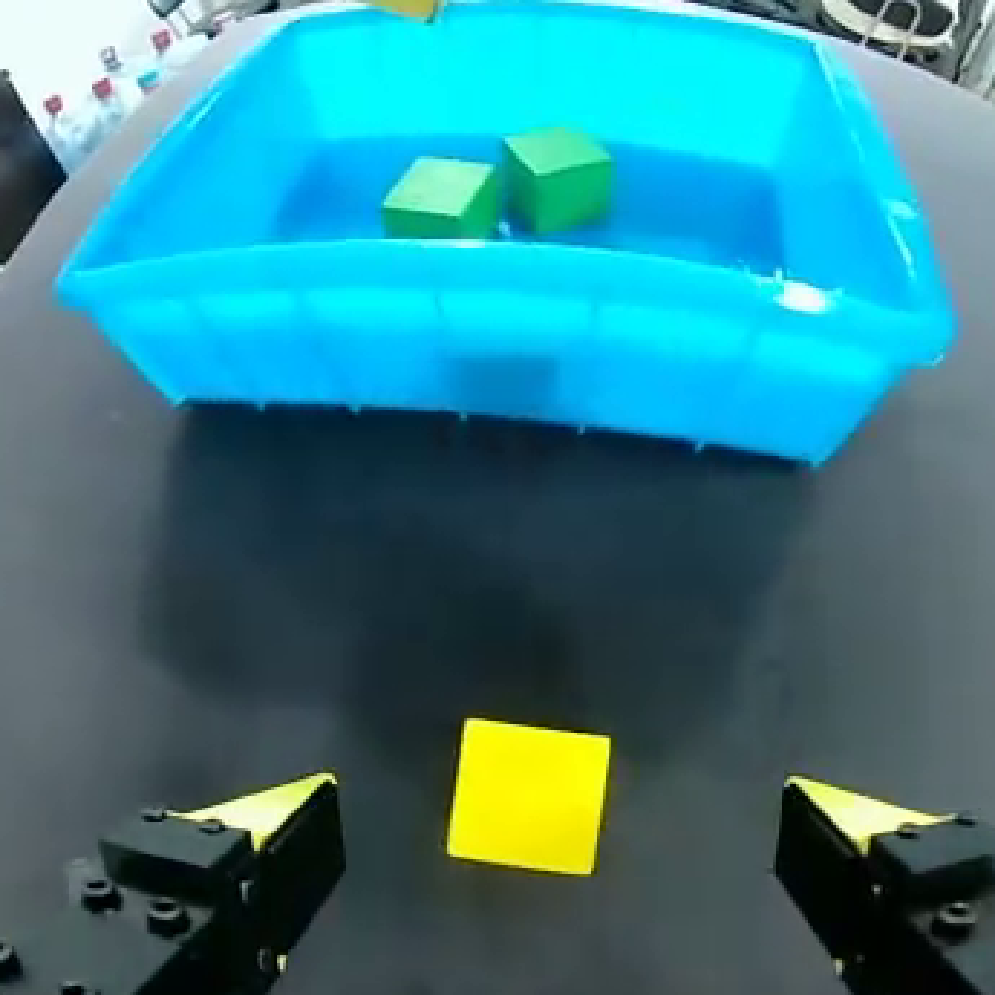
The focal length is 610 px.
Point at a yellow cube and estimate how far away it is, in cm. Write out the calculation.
Position in the image: (526, 783)
Opposite edges: (457, 787), (600, 807)
Size in the image = sqrt((600 - 457)^2 + (807 - 787)^2) = 144 px
Actual size ≈ 3.0 cm
Depth = focal length * actual size / size in the image = 610 * 3.0 / 144 = 12.7 cm
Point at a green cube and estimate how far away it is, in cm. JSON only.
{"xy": [445, 200], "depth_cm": 16.2}
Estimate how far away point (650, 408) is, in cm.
15.5
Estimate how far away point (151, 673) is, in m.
0.15
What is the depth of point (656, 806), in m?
0.15
